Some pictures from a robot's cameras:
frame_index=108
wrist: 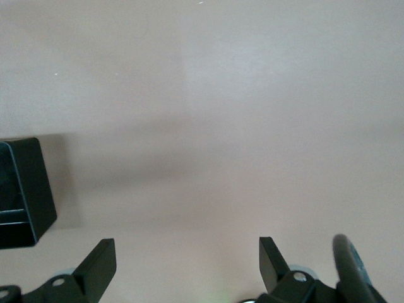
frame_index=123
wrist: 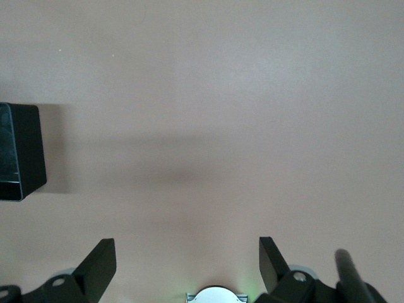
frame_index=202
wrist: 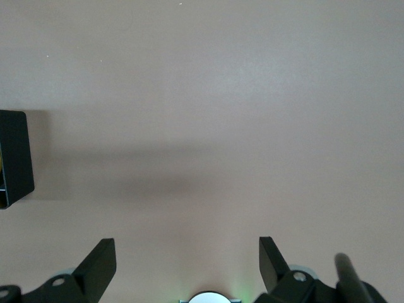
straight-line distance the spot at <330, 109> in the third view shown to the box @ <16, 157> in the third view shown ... 79.5 centimeters
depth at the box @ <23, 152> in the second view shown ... 58.9 centimeters
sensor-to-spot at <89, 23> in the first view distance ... 52.4 centimeters
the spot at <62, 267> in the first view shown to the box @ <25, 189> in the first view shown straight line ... 30.0 centimeters
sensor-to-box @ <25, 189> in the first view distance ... 51.0 centimeters
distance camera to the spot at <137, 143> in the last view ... 65.0 centimeters
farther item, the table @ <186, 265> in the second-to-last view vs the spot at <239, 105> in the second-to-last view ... the table @ <186, 265> in the second-to-last view
